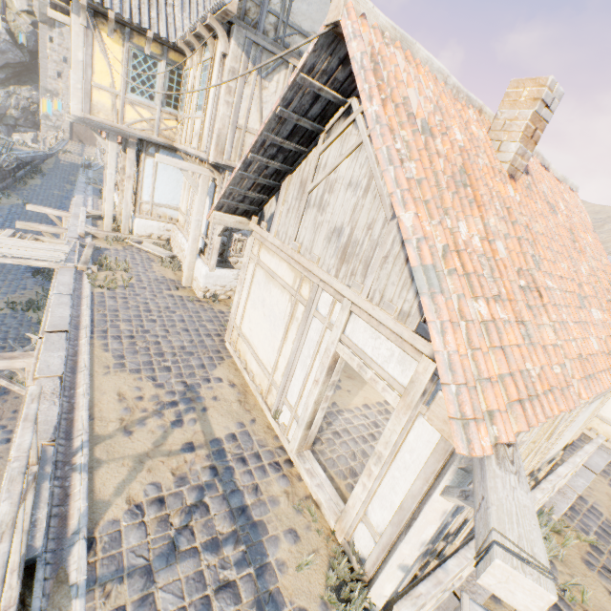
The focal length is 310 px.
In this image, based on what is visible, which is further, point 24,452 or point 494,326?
point 24,452

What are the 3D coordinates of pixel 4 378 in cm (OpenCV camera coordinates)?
(-578, 140, 586)

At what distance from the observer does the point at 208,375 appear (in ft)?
21.2

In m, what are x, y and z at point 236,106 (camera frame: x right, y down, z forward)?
(-1.77, -5.09, 7.82)

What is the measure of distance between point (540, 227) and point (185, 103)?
1097 centimetres

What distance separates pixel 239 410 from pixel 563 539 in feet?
20.1

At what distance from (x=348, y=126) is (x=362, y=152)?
1.73ft

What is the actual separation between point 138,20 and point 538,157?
11511 millimetres

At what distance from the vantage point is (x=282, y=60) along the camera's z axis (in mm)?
7875

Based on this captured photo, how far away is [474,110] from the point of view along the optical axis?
457 centimetres

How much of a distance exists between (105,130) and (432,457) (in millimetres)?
13548

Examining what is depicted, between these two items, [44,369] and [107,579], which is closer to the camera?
[107,579]

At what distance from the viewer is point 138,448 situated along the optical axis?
4523 mm

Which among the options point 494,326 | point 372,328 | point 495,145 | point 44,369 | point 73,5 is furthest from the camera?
point 73,5

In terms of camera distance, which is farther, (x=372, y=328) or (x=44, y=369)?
(x=44, y=369)

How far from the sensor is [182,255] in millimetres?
11406

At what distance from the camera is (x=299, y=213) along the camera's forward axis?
5.05 m

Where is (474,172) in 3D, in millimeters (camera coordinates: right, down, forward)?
(2023, -1590, 3646)

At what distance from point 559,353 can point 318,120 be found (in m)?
4.28

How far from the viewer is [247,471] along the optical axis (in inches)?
185

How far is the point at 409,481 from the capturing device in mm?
3361

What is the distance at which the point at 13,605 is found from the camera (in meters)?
2.65

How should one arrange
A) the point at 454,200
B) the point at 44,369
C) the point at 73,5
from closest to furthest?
1. the point at 454,200
2. the point at 44,369
3. the point at 73,5
